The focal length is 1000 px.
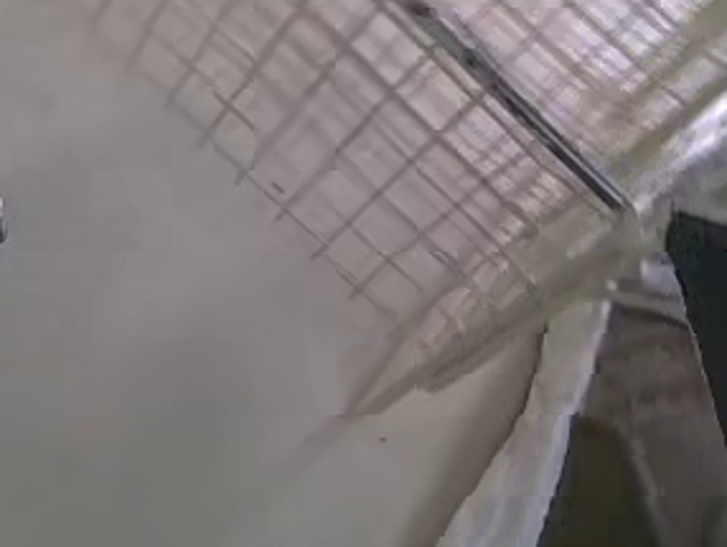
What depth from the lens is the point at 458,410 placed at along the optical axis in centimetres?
27.3

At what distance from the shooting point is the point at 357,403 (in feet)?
0.849

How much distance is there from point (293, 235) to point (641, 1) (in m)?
0.191

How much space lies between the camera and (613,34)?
373mm

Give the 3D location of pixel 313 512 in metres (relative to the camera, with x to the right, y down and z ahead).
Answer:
(-0.012, 0.056, 0.239)

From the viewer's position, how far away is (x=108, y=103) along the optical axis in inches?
10.53

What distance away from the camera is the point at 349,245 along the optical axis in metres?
0.279

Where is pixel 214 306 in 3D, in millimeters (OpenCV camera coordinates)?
(-38, 8, 253)

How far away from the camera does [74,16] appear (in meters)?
0.276

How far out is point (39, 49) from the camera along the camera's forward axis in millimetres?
265

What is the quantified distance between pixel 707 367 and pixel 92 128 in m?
0.201

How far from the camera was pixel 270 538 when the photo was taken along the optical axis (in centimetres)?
23.1

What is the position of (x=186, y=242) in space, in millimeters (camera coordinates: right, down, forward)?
(-47, -8, 258)

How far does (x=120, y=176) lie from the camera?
259 millimetres
